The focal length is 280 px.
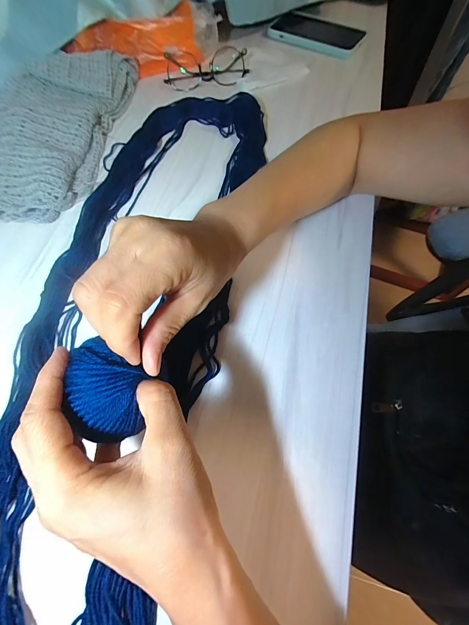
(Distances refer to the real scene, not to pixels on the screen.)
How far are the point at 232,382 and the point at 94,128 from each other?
15.51 inches

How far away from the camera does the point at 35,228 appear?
1.085 ft

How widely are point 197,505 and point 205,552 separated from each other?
0.019m

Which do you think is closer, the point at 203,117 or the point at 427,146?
the point at 427,146

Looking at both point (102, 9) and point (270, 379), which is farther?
point (102, 9)

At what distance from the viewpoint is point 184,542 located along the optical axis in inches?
4.75

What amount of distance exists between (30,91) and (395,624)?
4.642ft

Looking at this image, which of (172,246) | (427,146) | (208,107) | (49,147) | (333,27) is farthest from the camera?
(333,27)

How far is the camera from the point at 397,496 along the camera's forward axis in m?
0.348

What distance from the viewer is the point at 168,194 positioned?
0.356 metres

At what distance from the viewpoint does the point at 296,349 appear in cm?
25.9

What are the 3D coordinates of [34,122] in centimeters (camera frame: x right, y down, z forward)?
(-25.6, -24.3, 35.9)

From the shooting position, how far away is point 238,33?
515 mm

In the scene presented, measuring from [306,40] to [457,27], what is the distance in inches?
13.99

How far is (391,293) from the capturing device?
45.79 inches

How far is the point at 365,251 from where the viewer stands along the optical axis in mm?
305

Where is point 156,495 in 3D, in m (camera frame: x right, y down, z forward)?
(-0.034, 0.081, 0.124)

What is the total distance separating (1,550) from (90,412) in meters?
0.158

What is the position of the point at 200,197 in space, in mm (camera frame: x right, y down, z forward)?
(-42, -143, 349)

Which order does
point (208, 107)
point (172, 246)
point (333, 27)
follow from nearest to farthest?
1. point (172, 246)
2. point (208, 107)
3. point (333, 27)

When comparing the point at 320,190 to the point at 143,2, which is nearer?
the point at 320,190

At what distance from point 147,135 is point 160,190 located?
103 mm

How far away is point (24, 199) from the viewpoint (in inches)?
13.23
